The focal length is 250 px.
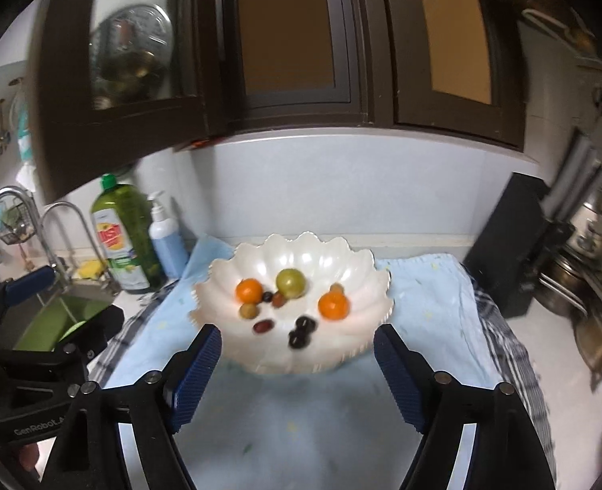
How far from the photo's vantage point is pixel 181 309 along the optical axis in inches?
15.52

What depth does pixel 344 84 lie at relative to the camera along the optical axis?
0.450 meters

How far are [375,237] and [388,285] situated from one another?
0.160m

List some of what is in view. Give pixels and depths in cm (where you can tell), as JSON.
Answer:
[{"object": "bowl", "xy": [322, 251], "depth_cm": 44.4}, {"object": "sink", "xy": [59, 315]}]

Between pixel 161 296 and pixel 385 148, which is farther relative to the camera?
pixel 161 296

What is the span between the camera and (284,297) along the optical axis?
388mm

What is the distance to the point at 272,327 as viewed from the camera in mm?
345

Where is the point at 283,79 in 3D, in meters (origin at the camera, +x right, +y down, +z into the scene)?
(-0.037, -0.368, 0.461)

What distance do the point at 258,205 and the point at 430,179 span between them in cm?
32.3

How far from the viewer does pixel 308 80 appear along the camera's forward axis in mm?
458

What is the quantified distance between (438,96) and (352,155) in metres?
0.236

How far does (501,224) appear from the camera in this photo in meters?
0.308

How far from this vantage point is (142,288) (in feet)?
1.411

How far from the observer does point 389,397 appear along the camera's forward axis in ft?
0.784

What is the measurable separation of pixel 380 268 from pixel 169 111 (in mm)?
443

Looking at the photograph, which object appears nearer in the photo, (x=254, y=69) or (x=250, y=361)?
(x=250, y=361)

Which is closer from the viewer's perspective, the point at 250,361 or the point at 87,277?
the point at 250,361

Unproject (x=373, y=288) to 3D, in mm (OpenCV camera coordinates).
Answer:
(108, 63, 350)
